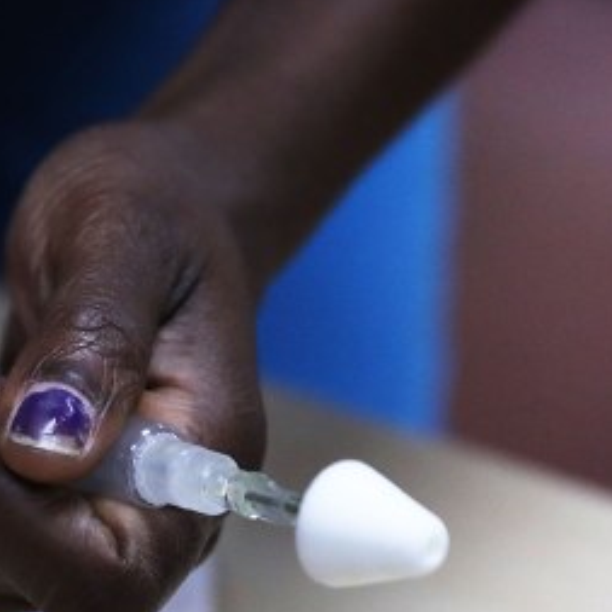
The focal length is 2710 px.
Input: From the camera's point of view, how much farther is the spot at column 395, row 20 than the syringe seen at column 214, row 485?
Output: roughly 14.9 centimeters
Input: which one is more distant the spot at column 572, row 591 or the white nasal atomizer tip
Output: the spot at column 572, row 591
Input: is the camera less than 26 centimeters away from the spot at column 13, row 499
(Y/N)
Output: N
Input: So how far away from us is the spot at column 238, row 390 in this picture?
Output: roughly 55.5 centimeters
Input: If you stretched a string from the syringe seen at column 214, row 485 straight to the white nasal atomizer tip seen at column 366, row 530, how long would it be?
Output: roughly 4.5 centimeters
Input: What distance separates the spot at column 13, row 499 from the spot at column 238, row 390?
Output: roughly 6.3 centimeters
